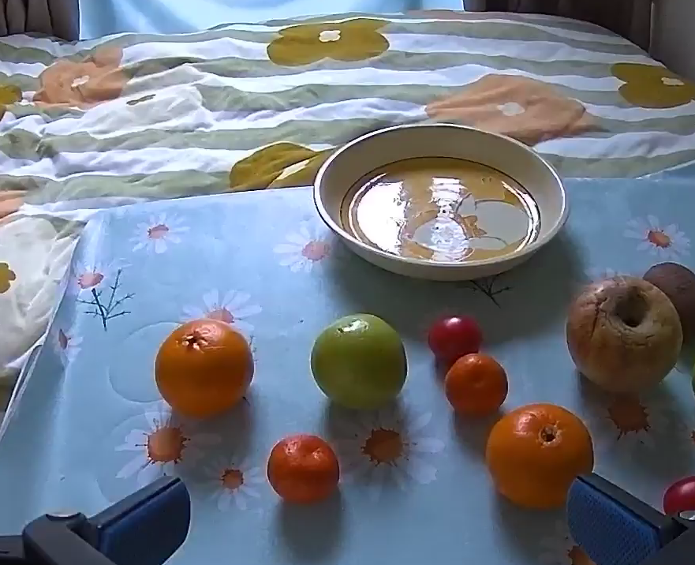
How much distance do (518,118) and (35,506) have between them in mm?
903

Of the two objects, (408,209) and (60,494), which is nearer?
(60,494)

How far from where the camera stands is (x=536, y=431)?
27.8 centimetres

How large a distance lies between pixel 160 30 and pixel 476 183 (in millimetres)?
1473

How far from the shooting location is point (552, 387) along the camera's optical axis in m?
0.348

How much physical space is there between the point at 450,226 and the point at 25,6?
1580 millimetres

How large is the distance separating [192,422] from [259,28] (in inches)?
46.80

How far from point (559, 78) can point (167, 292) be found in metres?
0.952

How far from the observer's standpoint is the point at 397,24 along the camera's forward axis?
1.257 meters

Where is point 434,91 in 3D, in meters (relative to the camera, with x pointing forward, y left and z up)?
(1.044, -0.156, 0.356)

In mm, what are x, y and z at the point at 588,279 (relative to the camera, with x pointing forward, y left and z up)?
(416, -180, 5)

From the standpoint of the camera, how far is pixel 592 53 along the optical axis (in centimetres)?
119.4

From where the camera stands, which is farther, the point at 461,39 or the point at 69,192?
the point at 461,39

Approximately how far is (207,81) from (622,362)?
102.8 cm

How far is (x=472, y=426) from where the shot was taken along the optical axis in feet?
1.092

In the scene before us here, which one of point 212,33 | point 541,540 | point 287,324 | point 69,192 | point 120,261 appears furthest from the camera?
point 212,33

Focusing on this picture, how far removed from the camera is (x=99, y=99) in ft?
3.821

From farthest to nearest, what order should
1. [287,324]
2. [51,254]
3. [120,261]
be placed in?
[51,254] → [120,261] → [287,324]

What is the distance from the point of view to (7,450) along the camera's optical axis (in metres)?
0.292

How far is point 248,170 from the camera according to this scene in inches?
35.35

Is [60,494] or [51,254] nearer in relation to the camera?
[60,494]

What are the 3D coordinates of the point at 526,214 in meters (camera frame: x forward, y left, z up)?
(0.463, -0.145, 0.058)

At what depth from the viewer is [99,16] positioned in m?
1.567
